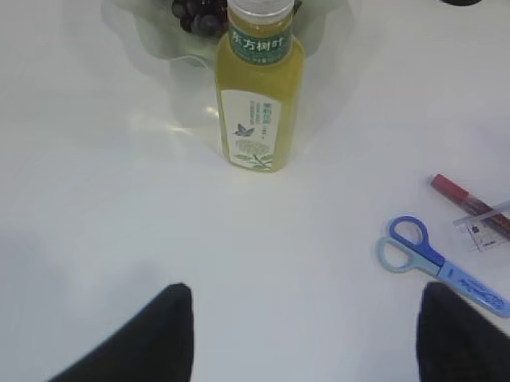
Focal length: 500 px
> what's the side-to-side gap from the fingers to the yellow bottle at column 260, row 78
2.9 centimetres to the left
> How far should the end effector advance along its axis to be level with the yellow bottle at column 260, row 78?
23.8 centimetres
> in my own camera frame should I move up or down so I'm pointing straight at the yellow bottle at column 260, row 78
up
